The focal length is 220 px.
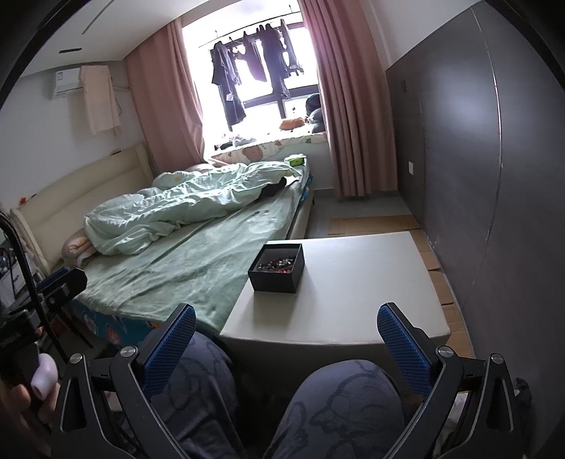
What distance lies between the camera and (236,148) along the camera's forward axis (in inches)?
79.33

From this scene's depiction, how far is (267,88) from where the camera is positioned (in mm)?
2316

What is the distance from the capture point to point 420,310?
33.5 centimetres

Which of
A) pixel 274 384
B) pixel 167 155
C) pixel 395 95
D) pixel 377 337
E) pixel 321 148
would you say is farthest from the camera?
pixel 167 155

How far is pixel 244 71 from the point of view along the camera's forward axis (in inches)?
82.97

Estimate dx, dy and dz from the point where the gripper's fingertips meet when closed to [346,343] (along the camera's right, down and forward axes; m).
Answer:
(0.100, 0.129, 0.194)

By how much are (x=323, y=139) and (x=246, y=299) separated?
1.715 m

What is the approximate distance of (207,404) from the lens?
0.253 metres

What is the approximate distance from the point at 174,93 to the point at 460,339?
282.2cm

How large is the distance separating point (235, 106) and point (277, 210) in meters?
1.841

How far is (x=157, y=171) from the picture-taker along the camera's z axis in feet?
7.340

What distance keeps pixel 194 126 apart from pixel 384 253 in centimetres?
206.5

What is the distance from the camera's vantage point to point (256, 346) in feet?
1.226

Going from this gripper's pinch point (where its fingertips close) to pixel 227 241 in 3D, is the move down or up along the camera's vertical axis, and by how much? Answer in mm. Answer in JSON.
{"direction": "up", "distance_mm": 44}

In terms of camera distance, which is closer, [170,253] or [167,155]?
[170,253]

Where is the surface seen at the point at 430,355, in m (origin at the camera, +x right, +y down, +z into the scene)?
(0.055, 0.042, 0.061)

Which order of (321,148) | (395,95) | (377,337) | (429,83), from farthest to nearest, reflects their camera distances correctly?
1. (321,148)
2. (395,95)
3. (429,83)
4. (377,337)

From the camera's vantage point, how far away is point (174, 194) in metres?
1.284

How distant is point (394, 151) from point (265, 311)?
1.768 m

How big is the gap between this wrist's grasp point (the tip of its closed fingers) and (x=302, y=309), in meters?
0.306

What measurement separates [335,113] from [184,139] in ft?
5.002

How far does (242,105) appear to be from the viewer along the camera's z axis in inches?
83.54

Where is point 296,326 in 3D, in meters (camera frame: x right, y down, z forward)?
(0.019, 0.154, 0.383)

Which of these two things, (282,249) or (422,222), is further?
(422,222)

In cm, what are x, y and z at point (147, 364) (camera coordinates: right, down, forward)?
(-5.1, 4.5, 5.9)

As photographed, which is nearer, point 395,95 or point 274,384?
point 274,384

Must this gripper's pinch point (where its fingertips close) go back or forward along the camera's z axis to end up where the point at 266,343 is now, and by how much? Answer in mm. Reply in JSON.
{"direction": "forward", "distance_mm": 234}
